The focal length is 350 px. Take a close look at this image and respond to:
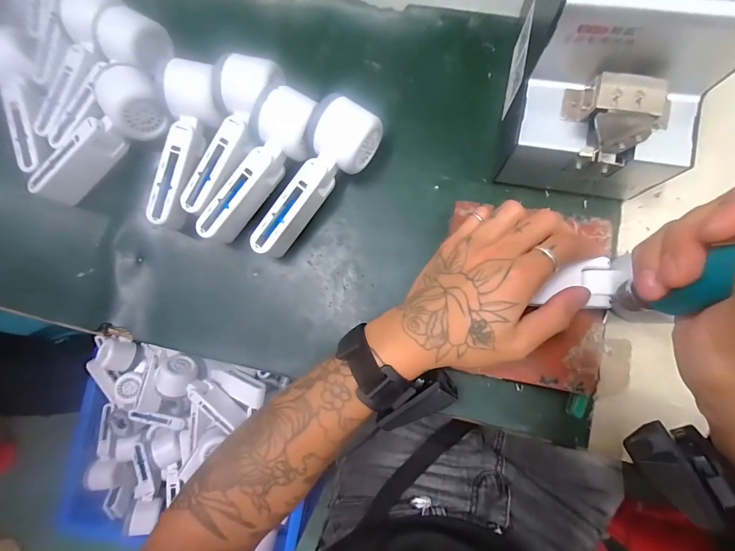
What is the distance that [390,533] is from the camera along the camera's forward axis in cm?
36.7

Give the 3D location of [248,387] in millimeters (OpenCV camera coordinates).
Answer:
(-194, 183, 571)

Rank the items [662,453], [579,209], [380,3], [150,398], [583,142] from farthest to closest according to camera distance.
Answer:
[150,398]
[380,3]
[579,209]
[583,142]
[662,453]

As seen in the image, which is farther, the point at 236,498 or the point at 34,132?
the point at 34,132

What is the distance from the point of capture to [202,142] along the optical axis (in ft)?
1.200

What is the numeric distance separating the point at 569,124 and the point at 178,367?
1.991ft

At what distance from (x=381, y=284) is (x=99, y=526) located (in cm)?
70.0

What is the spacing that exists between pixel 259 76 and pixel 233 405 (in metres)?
0.496

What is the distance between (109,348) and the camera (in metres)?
0.614

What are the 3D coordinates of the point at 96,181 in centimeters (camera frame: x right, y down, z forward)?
(-28.6, -9.9, 37.0)

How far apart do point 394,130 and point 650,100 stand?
0.683 feet

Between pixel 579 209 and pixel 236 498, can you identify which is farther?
pixel 579 209

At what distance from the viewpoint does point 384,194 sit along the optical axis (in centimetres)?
35.6

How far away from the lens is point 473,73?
358mm

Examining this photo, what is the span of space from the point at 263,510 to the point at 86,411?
0.574 meters

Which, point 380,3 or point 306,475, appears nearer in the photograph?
point 306,475

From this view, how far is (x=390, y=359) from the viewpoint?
25.6 cm

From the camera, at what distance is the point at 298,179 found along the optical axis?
0.322 metres

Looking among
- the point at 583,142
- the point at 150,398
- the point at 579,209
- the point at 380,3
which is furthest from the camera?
the point at 150,398

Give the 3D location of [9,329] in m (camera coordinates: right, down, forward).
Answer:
(-0.643, 0.096, 0.631)

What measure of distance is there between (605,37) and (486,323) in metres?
0.199

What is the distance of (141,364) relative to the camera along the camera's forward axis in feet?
2.074

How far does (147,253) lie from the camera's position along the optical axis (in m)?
0.373
